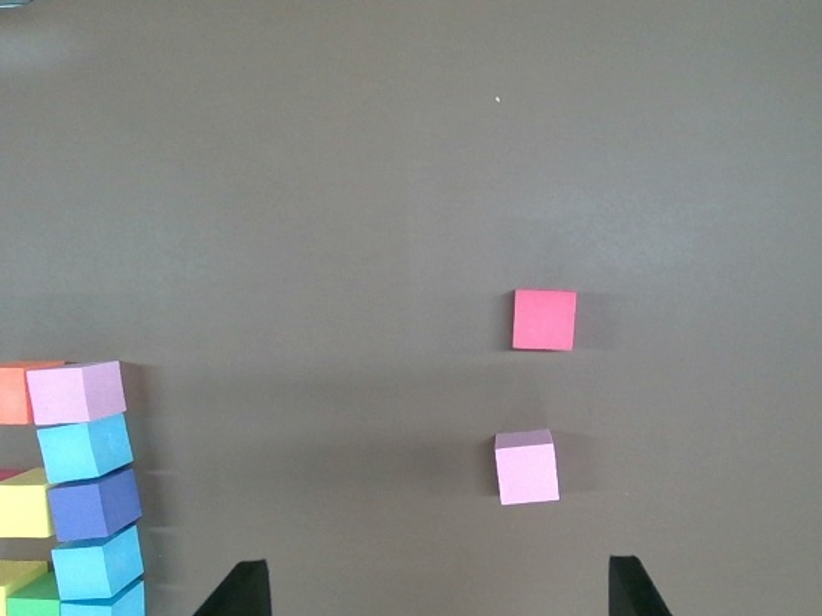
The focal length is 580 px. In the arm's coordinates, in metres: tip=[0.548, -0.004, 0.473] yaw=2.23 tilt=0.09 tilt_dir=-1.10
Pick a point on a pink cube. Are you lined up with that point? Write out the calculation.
Pink cube: at (525, 460)
Going straight down, the gripper lands at: (501, 369)
Offset right in the image ~ 0.026 m
Offset up in the image ~ -0.087 m
Image right, in the arm's axes = (cos(yaw), sin(yaw)) = (cos(2.23), sin(2.23)) = (-0.612, 0.790)
Image up, in the arm's axes = (-sin(yaw), cos(yaw)) = (-0.790, -0.612)
Move = offset right * image right + offset up * image up = 0.026 * (-0.612, 0.790) + (-0.087) * (-0.790, -0.612) = (0.053, 0.074) m
Goal = tip + move = (0.548, -0.004) + (0.053, 0.074) = (0.601, 0.070) m
Distance to move = sqrt(0.053**2 + 0.074**2) = 0.091 m
Lined up (within 0.02 m)? 0.091 >= 0.02, so no
